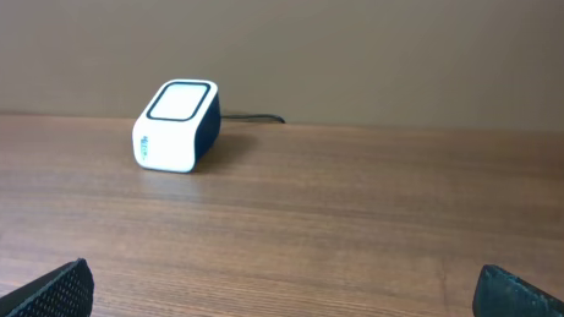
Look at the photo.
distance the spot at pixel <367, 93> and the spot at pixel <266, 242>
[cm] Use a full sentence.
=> The distance separating the spot at pixel <367, 93> and the spot at pixel <266, 242> is roughly 30.8 cm.
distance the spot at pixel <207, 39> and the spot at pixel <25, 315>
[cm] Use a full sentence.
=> The distance separating the spot at pixel <207, 39> and the spot at pixel <25, 315> is roughly 56.9 cm.
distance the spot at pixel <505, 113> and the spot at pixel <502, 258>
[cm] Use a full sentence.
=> The distance separating the spot at pixel <505, 113> and the spot at pixel <502, 258> is roughly 29.6 cm.
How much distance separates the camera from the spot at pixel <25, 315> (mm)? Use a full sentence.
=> Along the camera's viewing axis, the spot at pixel <25, 315> is 73 mm out.
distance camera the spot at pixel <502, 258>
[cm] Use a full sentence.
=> Measured from the camera, the spot at pixel <502, 258> is 35.6 cm away.
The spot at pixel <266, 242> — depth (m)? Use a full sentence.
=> Along the camera's viewing axis, the spot at pixel <266, 242> is 0.390 m out.
